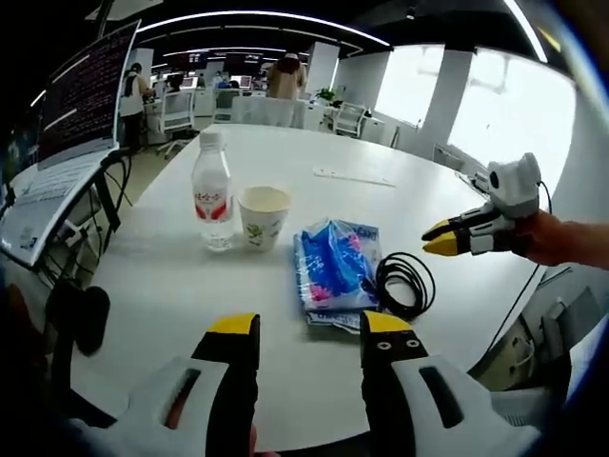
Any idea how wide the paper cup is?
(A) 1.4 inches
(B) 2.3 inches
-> B
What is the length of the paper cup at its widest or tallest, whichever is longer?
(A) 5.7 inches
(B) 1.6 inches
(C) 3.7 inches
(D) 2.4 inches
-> C
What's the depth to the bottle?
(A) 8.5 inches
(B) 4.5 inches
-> A
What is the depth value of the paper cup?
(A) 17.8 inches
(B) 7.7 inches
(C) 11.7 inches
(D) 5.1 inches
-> C
